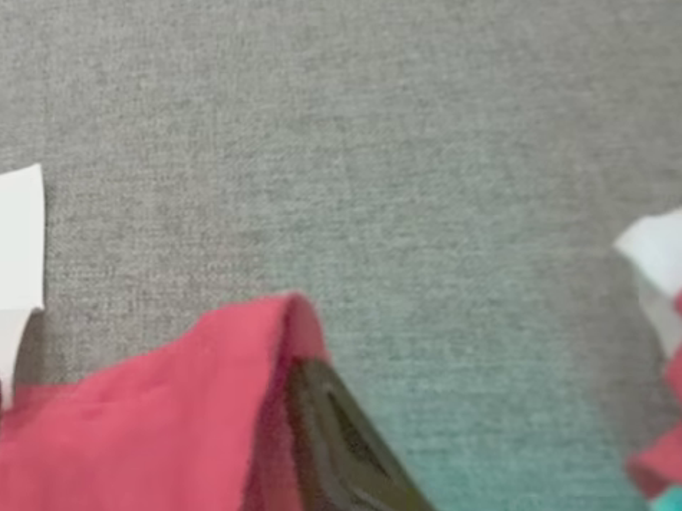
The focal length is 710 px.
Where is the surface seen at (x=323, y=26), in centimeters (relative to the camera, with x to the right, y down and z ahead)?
(-0.4, -4.9, 16.2)

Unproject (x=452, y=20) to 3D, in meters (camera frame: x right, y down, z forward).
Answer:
(0.022, -0.048, 0.164)

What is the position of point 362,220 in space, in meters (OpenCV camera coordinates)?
(0.003, -0.006, 0.133)

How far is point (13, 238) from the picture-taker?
0.13 metres

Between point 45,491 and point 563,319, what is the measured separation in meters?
0.09

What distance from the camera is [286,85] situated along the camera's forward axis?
15.2cm

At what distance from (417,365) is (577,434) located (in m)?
0.02

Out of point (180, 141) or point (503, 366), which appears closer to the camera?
point (503, 366)

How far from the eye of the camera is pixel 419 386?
0.383 feet

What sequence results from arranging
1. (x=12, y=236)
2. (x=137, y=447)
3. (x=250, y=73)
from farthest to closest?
(x=250, y=73) > (x=12, y=236) > (x=137, y=447)

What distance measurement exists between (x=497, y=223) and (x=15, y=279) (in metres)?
0.09

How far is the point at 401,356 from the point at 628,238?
35mm

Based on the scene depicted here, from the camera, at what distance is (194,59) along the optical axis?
156mm

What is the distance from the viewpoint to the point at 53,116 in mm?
146

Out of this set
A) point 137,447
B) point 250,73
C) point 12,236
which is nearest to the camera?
point 137,447

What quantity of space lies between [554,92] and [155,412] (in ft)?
0.32

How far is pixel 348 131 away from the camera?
14.5cm

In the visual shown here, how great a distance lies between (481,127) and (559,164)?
0.01 metres

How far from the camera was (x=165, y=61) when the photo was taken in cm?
15.6

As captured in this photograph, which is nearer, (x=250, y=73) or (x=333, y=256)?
(x=333, y=256)

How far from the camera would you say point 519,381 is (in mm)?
118

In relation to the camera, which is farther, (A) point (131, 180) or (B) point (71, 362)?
(A) point (131, 180)

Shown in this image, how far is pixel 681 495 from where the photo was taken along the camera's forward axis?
10.0 centimetres
